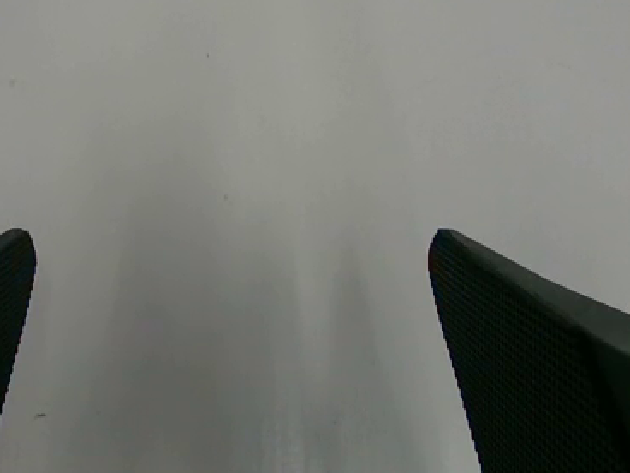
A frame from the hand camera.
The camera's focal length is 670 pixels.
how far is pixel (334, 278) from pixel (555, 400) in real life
Around 11.4 centimeters.
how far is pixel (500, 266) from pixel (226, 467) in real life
Around 10.2 centimeters.
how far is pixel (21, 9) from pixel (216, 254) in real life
Around 11.9 centimeters.
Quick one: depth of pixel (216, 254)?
It's about 21.0 centimeters away.
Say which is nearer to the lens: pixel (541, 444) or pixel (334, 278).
Pixel (541, 444) sits closer.
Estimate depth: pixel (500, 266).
Looks like 13.0 centimeters.
